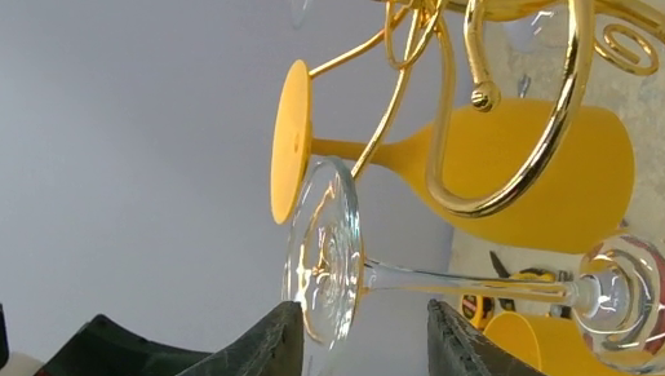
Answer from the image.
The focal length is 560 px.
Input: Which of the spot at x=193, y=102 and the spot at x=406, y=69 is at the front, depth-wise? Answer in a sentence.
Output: Checking the spot at x=193, y=102 against the spot at x=406, y=69, the one with less depth is the spot at x=406, y=69.
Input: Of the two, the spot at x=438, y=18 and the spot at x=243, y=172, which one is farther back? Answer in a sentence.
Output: Looking at the spot at x=438, y=18 and the spot at x=243, y=172, the one further back is the spot at x=243, y=172.
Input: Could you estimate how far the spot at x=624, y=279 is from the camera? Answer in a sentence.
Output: Along the camera's viewing axis, the spot at x=624, y=279 is 0.205 m out.
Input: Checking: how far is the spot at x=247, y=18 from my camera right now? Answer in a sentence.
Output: The spot at x=247, y=18 is at a depth of 0.768 m.
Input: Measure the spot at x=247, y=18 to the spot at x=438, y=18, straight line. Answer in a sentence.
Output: The real-world distance between the spot at x=247, y=18 and the spot at x=438, y=18 is approximately 0.630 m.
